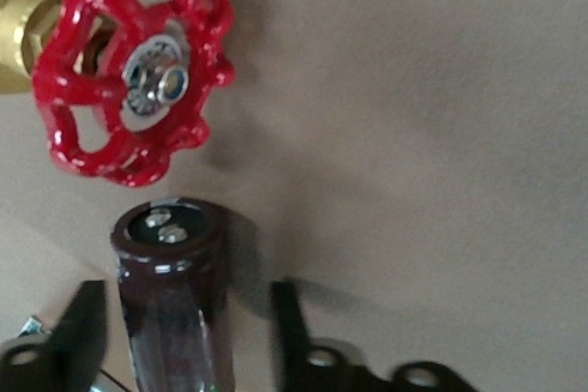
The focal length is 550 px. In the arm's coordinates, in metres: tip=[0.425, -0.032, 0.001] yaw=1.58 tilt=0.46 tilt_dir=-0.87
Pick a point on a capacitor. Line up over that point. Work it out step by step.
Capacitor: at (174, 308)
Where the gripper would land: (186, 329)
Offset right in the image ~ 0.005 m (measured parallel to the ground, though from here the point appears left of the landing spot)
Offset up in the image ~ 0.025 m
Image right, in the arm's axes = (cos(yaw), sin(yaw)) = (cos(1.58), sin(1.58)) = (-0.009, 1.000)
Image up, in the arm's axes = (-sin(yaw), cos(yaw)) = (-1.000, -0.009)
Move = offset right * image right + offset up * image up = 0.005 * (-0.009, 1.000) + 0.025 * (-1.000, -0.009) = (-0.025, 0.005) m
New position = tip + move = (0.425, -0.032) + (-0.025, 0.005) = (0.400, -0.027) m
Length of the move = sqrt((-0.025)**2 + 0.005**2) = 0.025 m
Already lined up (within 0.02 m)? 0.025 >= 0.02, so no
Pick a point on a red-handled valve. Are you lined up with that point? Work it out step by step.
Red-handled valve: at (131, 81)
Where the gripper would land: (186, 329)
Offset right in the image ~ 0.004 m
Offset up in the image ~ 0.087 m
Image right, in the arm's axes = (cos(yaw), sin(yaw)) = (cos(1.58), sin(1.58)) = (-0.009, 1.000)
Image up, in the arm's axes = (-sin(yaw), cos(yaw)) = (-1.000, -0.009)
Move = offset right * image right + offset up * image up = 0.004 * (-0.009, 1.000) + 0.087 * (-1.000, -0.009) = (-0.087, 0.003) m
New position = tip + move = (0.425, -0.032) + (-0.087, 0.003) = (0.338, -0.029) m
Length of the move = sqrt((-0.087)**2 + 0.003**2) = 0.087 m
Lined up (within 0.02 m)? 0.087 >= 0.02, so no
